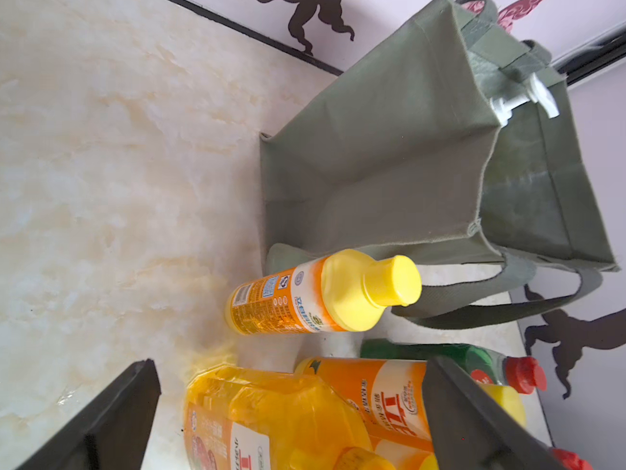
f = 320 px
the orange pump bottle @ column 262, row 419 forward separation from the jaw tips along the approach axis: 0.06 metres
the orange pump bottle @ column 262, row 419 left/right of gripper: Left
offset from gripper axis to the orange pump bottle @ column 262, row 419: Left by 0.02 metres; down by 0.12 metres
